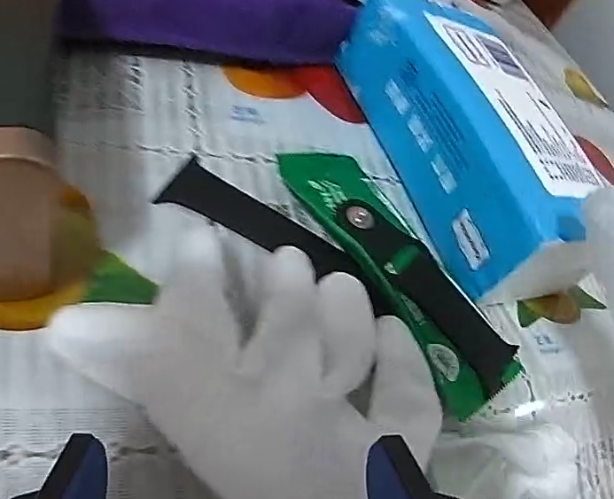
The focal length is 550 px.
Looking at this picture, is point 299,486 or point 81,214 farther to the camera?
point 81,214

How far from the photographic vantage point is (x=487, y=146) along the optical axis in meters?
0.206

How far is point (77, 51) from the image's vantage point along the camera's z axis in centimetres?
22.4

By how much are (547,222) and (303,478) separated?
0.430 ft

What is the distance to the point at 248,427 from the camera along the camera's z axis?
0.133 metres

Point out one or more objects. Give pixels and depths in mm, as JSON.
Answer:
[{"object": "blue tissue pack", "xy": [468, 117], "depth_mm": 213}]

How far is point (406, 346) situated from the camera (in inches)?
6.89

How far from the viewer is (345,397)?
6.02 inches

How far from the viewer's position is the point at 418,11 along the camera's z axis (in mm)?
250

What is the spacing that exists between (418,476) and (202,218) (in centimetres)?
12.9

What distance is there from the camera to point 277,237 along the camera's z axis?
20.5 centimetres

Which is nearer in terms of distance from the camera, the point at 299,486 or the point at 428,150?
the point at 299,486

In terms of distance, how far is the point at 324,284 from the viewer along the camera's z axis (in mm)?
176

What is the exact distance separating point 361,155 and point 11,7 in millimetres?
171

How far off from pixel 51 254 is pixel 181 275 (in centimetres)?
3.7

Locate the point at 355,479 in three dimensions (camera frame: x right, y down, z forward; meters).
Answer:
(0.014, 0.059, 0.133)

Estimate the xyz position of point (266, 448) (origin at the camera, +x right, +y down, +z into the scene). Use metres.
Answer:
(-0.010, 0.050, 0.131)

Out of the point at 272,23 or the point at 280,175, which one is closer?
the point at 280,175
